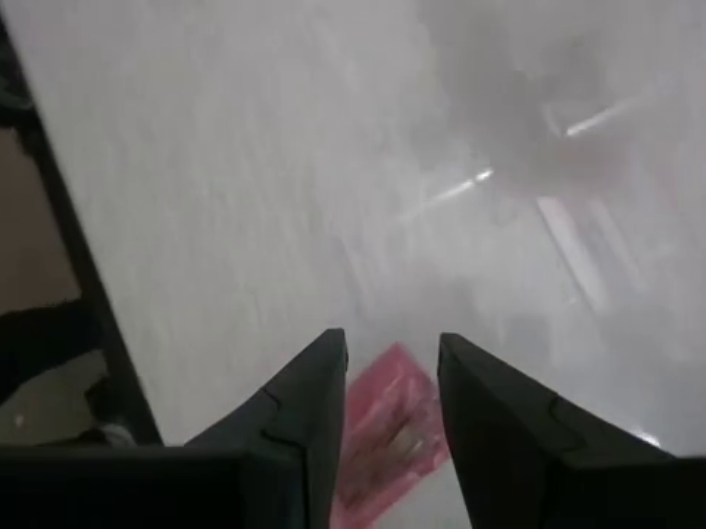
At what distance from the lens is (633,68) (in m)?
0.25

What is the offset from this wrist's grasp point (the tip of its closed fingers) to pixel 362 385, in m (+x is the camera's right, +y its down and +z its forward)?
(-0.005, 0.047, 0.150)

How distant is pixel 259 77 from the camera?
11.42 inches

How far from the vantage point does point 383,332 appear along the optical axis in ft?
0.86

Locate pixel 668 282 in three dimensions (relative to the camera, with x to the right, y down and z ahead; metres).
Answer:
(0.156, 0.009, 0.235)

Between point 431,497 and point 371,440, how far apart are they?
0.04 m

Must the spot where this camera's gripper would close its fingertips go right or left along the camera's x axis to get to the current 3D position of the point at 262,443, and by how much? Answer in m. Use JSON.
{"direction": "left", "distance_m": 0.021}

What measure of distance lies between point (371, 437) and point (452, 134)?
0.558ft

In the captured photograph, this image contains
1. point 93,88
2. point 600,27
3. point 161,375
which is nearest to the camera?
point 600,27

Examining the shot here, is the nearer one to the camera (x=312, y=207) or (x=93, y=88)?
(x=312, y=207)

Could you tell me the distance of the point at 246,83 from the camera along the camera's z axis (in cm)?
29.2

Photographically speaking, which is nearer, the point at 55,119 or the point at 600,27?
the point at 600,27

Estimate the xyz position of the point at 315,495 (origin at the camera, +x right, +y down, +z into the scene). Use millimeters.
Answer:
(-5, 33, 69)

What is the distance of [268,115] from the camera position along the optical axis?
28.7cm

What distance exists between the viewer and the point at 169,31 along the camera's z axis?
0.30 m

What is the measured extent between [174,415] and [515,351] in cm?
19.9

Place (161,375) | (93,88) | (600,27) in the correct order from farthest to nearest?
(93,88) > (161,375) > (600,27)

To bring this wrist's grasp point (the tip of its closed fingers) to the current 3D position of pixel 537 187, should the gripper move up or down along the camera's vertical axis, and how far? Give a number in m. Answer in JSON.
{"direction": "up", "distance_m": 0.060}

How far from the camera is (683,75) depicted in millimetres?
241

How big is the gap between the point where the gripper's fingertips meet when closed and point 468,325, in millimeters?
153

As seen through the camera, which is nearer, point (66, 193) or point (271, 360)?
point (271, 360)

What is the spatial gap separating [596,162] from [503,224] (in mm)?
56

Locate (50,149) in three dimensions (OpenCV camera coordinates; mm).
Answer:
(-206, -79, 322)

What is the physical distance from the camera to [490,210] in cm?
25.5

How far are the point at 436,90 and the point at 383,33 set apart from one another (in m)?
0.05

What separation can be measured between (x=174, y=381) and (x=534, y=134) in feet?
0.82

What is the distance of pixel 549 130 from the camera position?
0.828 ft
